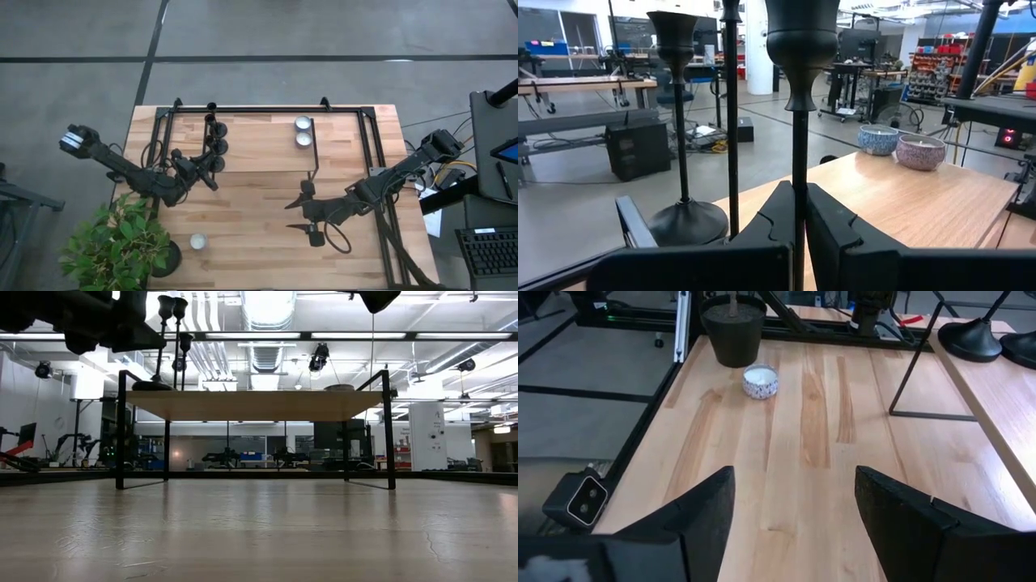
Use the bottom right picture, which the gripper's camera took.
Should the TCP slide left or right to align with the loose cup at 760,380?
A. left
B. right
A. left
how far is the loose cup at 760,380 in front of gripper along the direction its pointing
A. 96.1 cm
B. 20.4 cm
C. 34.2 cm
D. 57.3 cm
C. 34.2 cm
